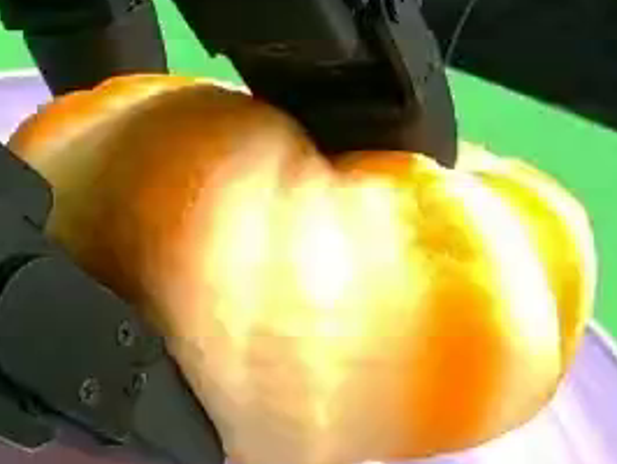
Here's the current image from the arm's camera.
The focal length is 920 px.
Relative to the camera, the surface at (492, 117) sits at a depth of 458 millimeters.
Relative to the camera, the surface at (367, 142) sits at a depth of 142 millimeters.
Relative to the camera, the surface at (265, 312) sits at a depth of 122 millimeters.
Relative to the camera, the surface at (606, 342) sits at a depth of 249 millimeters.
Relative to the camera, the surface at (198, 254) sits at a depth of 120 millimeters.
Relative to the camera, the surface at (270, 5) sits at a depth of 121 millimeters.
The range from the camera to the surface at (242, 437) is 130 millimeters.
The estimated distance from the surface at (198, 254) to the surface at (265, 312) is 12 millimeters.
